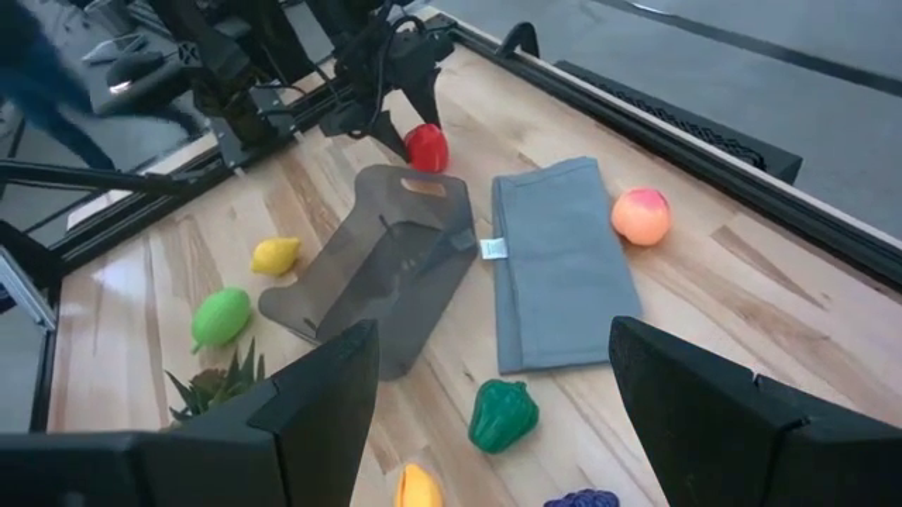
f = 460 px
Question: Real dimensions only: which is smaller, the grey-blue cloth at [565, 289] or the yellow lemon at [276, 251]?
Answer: the yellow lemon

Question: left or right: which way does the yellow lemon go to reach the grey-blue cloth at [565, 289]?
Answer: right

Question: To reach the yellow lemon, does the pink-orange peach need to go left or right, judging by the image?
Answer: left

